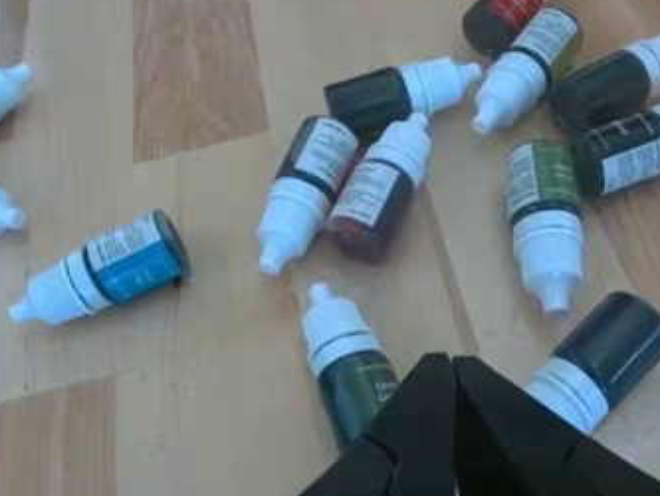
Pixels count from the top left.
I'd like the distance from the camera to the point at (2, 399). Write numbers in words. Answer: one hundred eighty-one millimetres
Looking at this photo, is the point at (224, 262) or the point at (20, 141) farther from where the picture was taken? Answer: the point at (20, 141)
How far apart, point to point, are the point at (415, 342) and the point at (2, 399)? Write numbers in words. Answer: one hundred thirteen millimetres
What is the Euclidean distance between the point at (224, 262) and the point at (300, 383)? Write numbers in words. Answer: forty-five millimetres
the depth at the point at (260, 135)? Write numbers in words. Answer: two hundred sixteen millimetres
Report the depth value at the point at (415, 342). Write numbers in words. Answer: one hundred sixty-six millimetres
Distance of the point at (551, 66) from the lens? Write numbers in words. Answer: one hundred ninety millimetres
